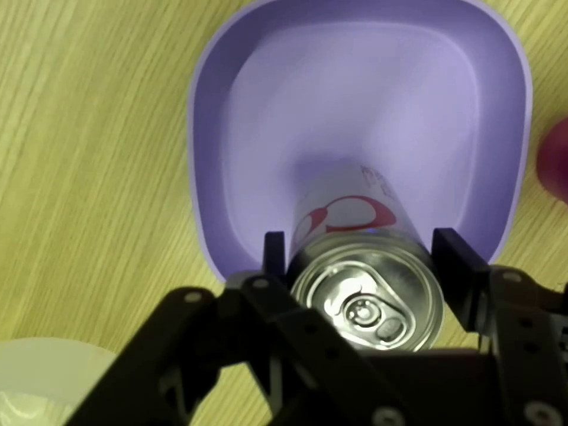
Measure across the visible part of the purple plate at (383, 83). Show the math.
Actual size ~ 17.6 cm
Edges: (188, 143), (528, 120)
Size in pixels = sqrt((528 - 188)**2 + (143 - 120)**2) = 341 px
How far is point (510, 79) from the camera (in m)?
0.228
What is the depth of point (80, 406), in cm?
8.3
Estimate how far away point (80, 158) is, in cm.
25.7
